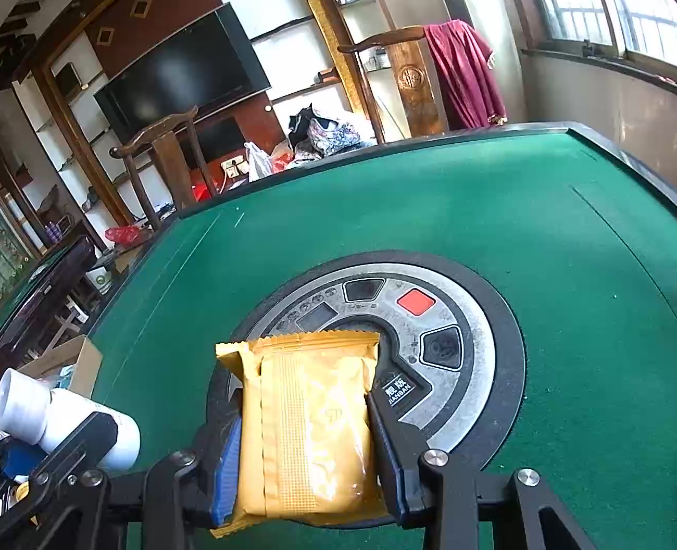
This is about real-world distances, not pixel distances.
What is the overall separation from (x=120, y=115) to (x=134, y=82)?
297 mm

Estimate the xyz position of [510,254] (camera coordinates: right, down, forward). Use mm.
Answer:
(147, -21, 247)

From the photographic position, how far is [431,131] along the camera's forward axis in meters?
1.055

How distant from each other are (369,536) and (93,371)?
1.125 feet

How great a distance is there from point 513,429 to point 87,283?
313.4 cm

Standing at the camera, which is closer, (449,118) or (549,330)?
(549,330)

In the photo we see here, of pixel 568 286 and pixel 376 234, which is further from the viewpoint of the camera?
pixel 376 234

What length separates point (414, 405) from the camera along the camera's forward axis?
0.565 ft

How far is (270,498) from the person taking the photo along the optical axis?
0.074 meters

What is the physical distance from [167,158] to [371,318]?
0.992 metres

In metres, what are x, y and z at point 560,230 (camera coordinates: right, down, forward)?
(0.210, -0.048, 0.249)

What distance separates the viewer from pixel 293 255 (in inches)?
13.57

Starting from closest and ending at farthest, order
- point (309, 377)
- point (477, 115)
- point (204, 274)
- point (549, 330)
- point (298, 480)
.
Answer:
1. point (298, 480)
2. point (309, 377)
3. point (549, 330)
4. point (204, 274)
5. point (477, 115)

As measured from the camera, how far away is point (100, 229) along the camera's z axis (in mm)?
2369

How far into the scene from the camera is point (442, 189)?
36.7 centimetres

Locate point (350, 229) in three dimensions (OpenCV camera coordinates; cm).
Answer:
(1.3, -5.0, 35.3)

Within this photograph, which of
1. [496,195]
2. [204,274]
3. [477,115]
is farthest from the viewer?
[477,115]

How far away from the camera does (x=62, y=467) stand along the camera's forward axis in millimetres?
70

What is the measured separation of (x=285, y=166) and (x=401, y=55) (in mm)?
1033

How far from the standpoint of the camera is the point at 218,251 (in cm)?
42.3

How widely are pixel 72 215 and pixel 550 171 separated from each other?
3.507 metres

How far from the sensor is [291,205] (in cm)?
46.2

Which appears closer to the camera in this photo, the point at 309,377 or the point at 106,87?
the point at 309,377
